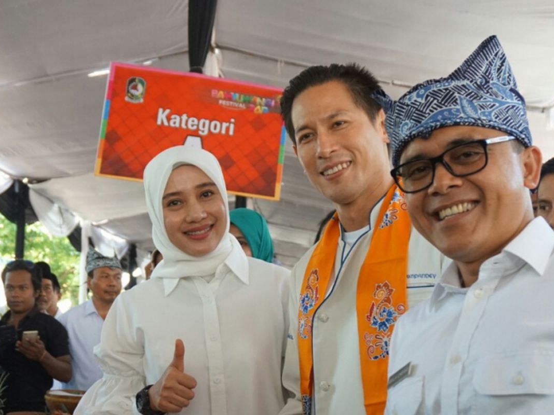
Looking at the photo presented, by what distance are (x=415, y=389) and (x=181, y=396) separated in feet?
2.92

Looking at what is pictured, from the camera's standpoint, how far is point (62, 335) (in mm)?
4407

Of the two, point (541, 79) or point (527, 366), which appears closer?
point (527, 366)

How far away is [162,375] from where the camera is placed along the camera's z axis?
210 centimetres

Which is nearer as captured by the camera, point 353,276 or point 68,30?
point 353,276

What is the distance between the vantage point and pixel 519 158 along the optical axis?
137 centimetres

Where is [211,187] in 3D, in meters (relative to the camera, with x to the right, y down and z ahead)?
(-0.24, -0.07, 2.43)

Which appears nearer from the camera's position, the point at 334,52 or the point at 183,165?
the point at 183,165

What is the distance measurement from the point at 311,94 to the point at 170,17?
398 centimetres

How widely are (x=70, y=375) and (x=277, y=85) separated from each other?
3.72 metres

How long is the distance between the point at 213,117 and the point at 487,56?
3.32 metres

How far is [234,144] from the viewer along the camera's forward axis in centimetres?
461

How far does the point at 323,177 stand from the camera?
6.60 ft

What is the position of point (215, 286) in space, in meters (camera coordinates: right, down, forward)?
(-0.22, 0.29, 2.38)

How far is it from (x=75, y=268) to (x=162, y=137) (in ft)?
59.5

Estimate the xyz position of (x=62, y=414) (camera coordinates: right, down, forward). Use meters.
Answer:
(-0.88, 0.85, 2.68)

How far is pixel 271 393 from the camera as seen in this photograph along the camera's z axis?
2.24 m

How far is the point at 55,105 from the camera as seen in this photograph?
24.0ft

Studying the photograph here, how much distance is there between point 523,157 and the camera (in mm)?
1385

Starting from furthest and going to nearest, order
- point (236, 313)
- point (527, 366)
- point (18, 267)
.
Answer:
point (18, 267) → point (236, 313) → point (527, 366)

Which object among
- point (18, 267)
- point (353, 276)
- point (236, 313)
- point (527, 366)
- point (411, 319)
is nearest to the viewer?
point (527, 366)

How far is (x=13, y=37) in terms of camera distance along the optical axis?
5.66 metres

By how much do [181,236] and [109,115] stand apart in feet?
8.03
